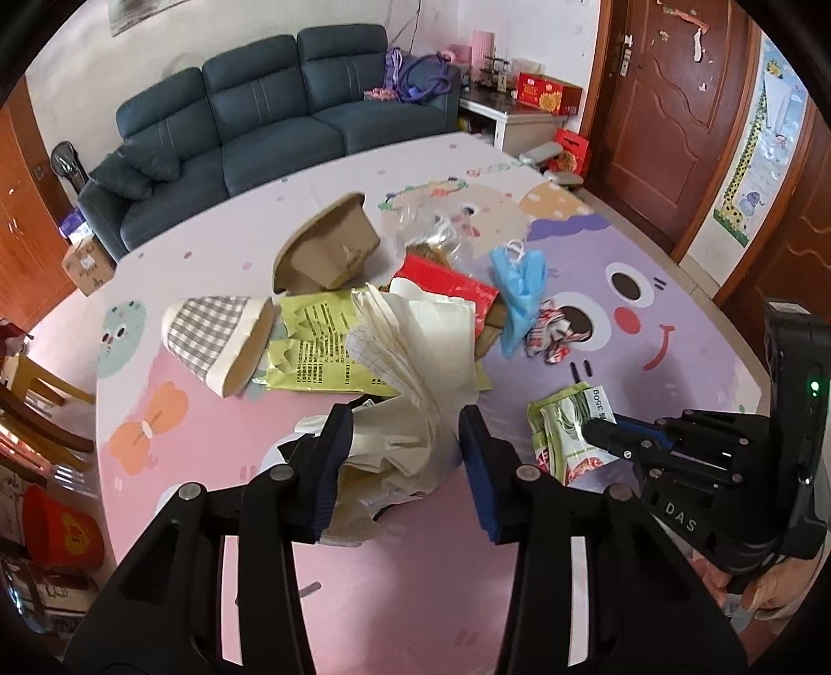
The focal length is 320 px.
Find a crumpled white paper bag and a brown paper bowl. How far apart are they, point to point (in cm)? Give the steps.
Crumpled white paper bag: at (416, 374), depth ≈ 12.6 cm
Brown paper bowl: at (327, 249), depth ≈ 22.6 cm
Gap in the image plane ≈ 9.9 cm
Depth gap = 22.6 − 12.6 = 10.0 cm
Total distance = √(gap in the image plane² + depth gap²) = √(9.9² + 10.0²) = 14.1 cm
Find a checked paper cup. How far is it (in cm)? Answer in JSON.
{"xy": [218, 337], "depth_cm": 22.1}
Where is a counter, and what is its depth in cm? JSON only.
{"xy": [398, 597], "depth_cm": 14.6}
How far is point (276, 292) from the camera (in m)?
0.25
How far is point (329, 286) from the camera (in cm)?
23.3
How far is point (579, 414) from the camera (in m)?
0.18
